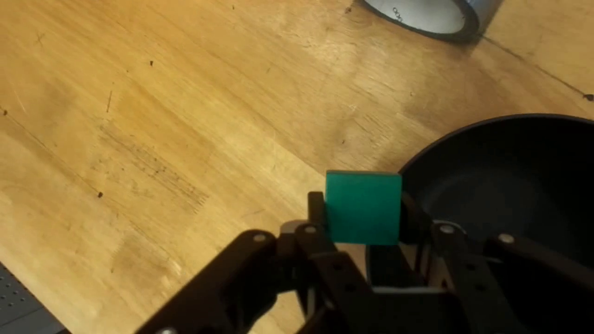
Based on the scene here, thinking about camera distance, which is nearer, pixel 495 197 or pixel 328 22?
pixel 495 197

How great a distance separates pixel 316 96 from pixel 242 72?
70 millimetres

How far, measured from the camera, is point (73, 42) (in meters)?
0.347

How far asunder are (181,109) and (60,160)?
15.5 centimetres

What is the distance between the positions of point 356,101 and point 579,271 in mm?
196

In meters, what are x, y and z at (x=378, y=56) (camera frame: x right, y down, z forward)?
(0.063, -0.088, 0.268)

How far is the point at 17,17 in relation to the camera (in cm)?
36.5

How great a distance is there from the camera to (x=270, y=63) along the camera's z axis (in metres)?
0.292

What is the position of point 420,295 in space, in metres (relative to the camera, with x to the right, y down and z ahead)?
(0.034, 0.035, 0.095)

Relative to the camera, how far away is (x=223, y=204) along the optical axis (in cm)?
31.2

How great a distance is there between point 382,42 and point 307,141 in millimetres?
98

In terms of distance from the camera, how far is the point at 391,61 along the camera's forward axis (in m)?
0.266

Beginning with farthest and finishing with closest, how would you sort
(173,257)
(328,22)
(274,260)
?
(173,257) → (328,22) → (274,260)

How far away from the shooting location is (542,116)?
0.187m

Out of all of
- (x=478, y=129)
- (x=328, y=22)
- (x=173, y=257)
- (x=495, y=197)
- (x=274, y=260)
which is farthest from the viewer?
(x=173, y=257)

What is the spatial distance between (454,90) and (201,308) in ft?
0.786

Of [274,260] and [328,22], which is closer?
[274,260]

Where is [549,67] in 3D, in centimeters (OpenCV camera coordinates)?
(17.5, -7.1, 23.8)

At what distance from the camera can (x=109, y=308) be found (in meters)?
0.353

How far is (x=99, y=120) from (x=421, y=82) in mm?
307

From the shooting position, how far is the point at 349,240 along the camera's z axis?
0.154 m

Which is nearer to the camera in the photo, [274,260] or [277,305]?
[274,260]

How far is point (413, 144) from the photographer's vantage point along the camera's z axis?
0.869ft
